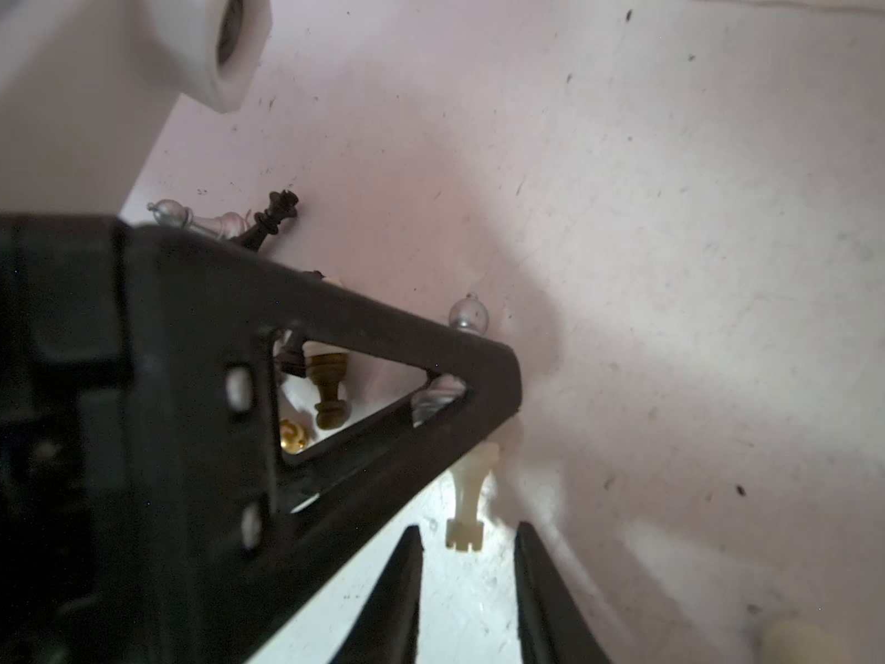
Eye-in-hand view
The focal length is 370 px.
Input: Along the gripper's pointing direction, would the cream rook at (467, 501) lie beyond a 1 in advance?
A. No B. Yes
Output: A
